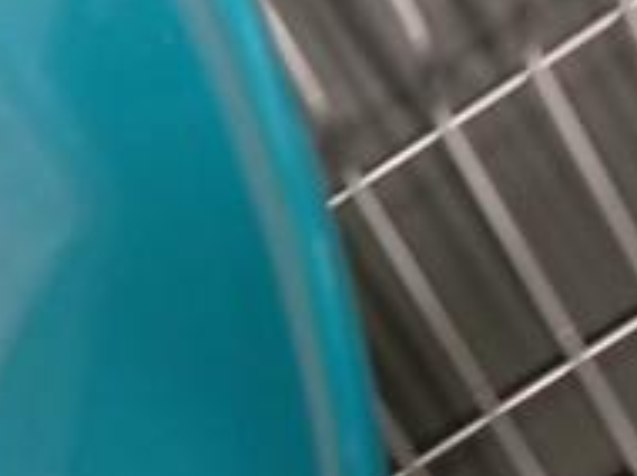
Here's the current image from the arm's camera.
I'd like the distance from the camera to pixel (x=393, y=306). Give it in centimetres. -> It's about 32.4 centimetres away.
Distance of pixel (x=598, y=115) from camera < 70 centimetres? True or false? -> true
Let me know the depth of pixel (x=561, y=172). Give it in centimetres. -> The depth is 32.4 centimetres.
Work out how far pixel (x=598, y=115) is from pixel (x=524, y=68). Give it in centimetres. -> The distance is about 2.8 centimetres.
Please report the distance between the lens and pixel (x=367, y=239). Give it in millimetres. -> Looks like 320 millimetres.
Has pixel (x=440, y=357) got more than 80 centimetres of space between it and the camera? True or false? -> false
